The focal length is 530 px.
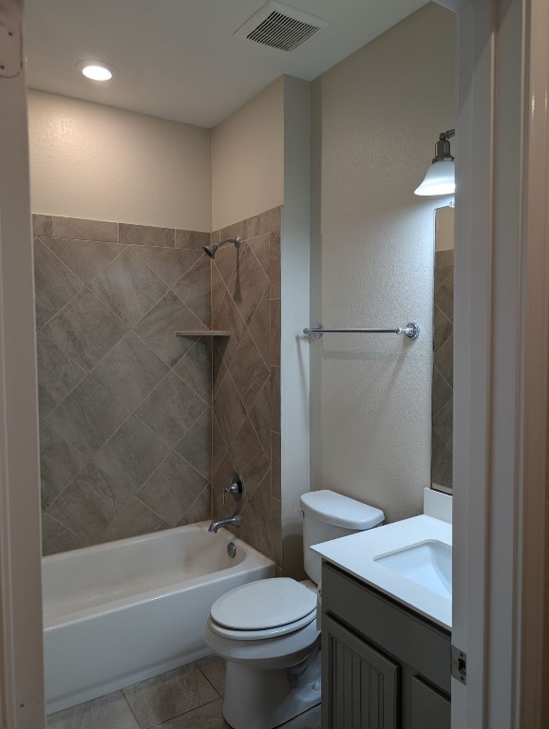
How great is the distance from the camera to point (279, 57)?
237 cm

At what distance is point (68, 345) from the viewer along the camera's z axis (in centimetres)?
280

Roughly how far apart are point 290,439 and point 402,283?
3.20 feet

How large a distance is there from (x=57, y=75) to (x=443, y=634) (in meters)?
2.78

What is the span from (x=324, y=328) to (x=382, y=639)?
4.76 ft

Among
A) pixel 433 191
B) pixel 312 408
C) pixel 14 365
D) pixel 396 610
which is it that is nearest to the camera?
pixel 14 365

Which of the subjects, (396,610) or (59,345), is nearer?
(396,610)

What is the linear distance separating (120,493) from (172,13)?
7.62ft

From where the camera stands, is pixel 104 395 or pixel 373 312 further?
pixel 104 395

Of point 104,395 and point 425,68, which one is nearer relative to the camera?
point 425,68

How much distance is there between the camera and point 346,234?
242 centimetres

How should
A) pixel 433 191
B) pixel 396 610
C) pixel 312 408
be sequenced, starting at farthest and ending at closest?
pixel 312 408, pixel 433 191, pixel 396 610

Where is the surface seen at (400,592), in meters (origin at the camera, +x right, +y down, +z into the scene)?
(0.34, 0.61, 1.42)

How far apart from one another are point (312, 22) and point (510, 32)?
149 cm

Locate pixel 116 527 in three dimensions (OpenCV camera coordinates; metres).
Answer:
(-0.89, 0.92, 2.98)

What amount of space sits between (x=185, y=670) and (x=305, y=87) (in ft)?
9.35

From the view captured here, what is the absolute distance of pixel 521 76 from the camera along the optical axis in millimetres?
842

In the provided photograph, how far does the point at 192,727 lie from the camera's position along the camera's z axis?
6.87ft

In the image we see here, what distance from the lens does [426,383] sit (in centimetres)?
202

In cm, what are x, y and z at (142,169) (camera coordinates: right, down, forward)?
(-74, -110, 297)

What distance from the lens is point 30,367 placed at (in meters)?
0.61

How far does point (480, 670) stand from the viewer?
94 centimetres

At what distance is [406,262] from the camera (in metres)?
2.10
